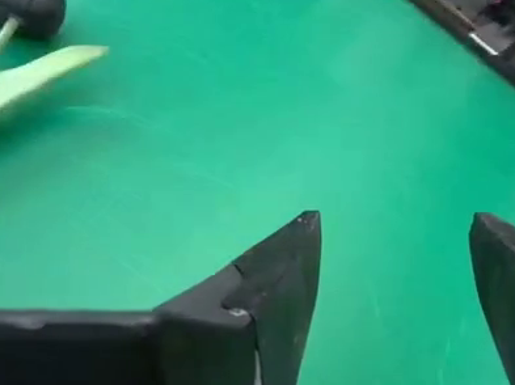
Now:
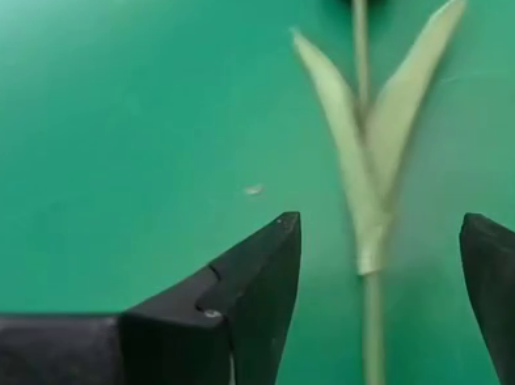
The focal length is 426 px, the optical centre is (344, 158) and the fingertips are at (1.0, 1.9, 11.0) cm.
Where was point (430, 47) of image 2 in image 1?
[54, 68]
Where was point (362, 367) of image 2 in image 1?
out of view
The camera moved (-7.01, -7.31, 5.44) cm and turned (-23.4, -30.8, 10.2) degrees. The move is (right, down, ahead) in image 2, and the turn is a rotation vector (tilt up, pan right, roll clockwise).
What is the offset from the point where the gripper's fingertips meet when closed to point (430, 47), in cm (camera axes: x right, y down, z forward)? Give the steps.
Same point in image 1: (54, 68)
Lens distortion: small
Without the rotation = (54, 68) rotated by (23.4, 30.8, -10.2) degrees = (275, -70)
Disparity in x = 275 − 430 = -155 px
Pixels from centre = 275 − 344 = -69 px
Depth = (focal length × move right − pixels from centre × move ahead) ÷ disparity = (426 × (-7.01) − (-69) × 5.44) ÷ (-155) = (-2986.26 − (-375.36)) ÷ (-155) = -2610.9 ÷ (-155) = 16.8 cm
Right of the camera = (x − centre x) × depth ÷ focal length = (430 − 344) × 16.8 ÷ 426 = 3.4 cm
Down from the camera = (y − centre y) × depth ÷ focal length = (47 − 158) × 16.8 ÷ 426 = -4.4 cm
From the fingertips = (right, down, depth) − fingertips = (3.4, -4.4, 16.8) − (1.0, 1.9, 11.0) = (2.4, -6.3, 5.8) cm
If I closed now, would that point be between the fingertips? no
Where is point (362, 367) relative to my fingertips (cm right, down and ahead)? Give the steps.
Same point in image 1: out of view, so can't triangulate
Estimated depth ≈ 13.7 cm
Right of the camera = (x − centre x) × depth ÷ focal length = (362 − 344) × 13.7 ÷ 426 = 0.6 cm
Down from the camera = (y − centre y) × depth ÷ focal length = (367 − 158) × 13.7 ÷ 426 = 6.7 cm
From the fingertips = (right, down, depth) − fingertips = (0.6, 6.7, 13.7) − (1.0, 1.9, 11.0) = (-0.4, 4.8, 2.7) cm
If I closed now, would that point be between the fingertips? no
